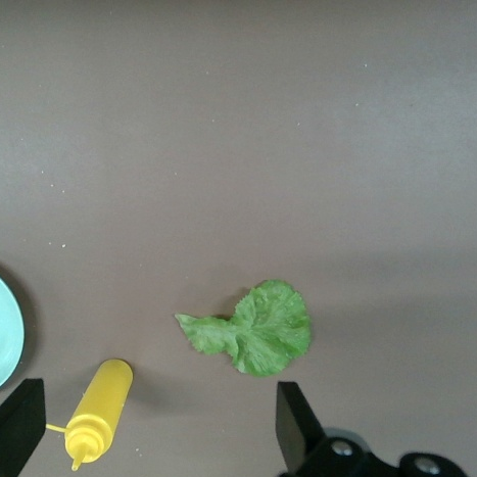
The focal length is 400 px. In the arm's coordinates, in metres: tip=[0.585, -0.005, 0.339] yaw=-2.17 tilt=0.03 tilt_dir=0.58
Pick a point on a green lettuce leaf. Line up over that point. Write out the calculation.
Green lettuce leaf: pixel (266, 334)
Going straight down, the gripper lands at: (187, 265)
Offset right in the image ≈ 0.099 m
Offset up in the image ≈ -0.088 m
Image right, in the arm's axes = (cos(yaw), sin(yaw)) = (cos(-2.17), sin(-2.17)) = (-0.564, -0.826)
Image up, in the arm's axes = (-sin(yaw), cos(yaw)) = (0.826, -0.564)
Move = offset right * image right + offset up * image up = 0.099 * (-0.564, -0.826) + (-0.088) * (0.826, -0.564) = (-0.129, -0.032) m
Goal = tip + move = (0.585, -0.005) + (-0.129, -0.032) = (0.456, -0.037) m
Distance to move = sqrt((-0.129)^2 + (-0.032)^2) = 0.133 m
Lined up already (within 0.02 m)? 0.133 >= 0.02, so no
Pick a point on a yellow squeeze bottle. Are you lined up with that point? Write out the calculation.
Yellow squeeze bottle: pixel (89, 431)
Going straight down, the gripper lands at: (187, 265)
Offset right in the image ≈ -0.093 m
Offset up in the image ≈ -0.139 m
Image right, in the arm's axes = (cos(yaw), sin(yaw)) = (cos(-2.17), sin(-2.17)) = (-0.564, -0.826)
Image up, in the arm's axes = (-sin(yaw), cos(yaw)) = (0.826, -0.564)
Move = offset right * image right + offset up * image up = -0.093 * (-0.564, -0.826) + (-0.139) * (0.826, -0.564) = (-0.062, 0.155) m
Goal = tip + move = (0.585, -0.005) + (-0.062, 0.155) = (0.523, 0.150) m
Distance to move = sqrt((-0.062)^2 + 0.155^2) = 0.167 m
Lined up (within 0.02 m)? 0.167 >= 0.02, so no
